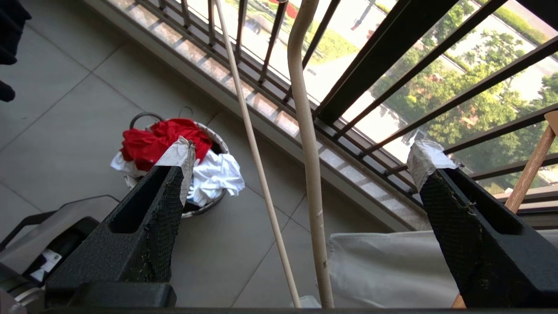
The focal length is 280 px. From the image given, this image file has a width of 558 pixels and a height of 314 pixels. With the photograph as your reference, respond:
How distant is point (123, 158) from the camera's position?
0.974 metres

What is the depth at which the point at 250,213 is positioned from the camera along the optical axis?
1329 millimetres

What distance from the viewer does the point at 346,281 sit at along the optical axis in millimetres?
717

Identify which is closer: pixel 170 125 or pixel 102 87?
pixel 170 125

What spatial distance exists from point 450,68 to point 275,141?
81.3 centimetres

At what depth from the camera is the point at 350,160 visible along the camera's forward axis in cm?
118.4

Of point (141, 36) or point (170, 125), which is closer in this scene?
point (170, 125)

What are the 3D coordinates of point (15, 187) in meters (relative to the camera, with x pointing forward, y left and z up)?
(1.223, 1.168, -0.131)

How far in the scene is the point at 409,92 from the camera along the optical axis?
783mm

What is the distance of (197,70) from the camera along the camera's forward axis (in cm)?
120.6

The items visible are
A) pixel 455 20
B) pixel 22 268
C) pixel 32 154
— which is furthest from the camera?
pixel 32 154

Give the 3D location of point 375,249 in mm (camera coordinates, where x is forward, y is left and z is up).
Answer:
(694, -232, -225)

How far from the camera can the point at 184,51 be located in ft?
3.888

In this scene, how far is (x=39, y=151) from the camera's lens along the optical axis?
4.175 ft

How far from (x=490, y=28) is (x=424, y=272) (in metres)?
0.472

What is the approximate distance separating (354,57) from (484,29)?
350mm

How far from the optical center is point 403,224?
1.202 m

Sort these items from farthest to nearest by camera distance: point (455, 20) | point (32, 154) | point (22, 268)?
1. point (32, 154)
2. point (22, 268)
3. point (455, 20)

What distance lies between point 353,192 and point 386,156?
0.221m

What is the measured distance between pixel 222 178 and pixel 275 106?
392 mm

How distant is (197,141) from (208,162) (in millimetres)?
84

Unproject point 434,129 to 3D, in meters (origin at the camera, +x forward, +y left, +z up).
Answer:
(0.841, -0.461, 0.084)

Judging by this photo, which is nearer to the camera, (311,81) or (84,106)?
(311,81)
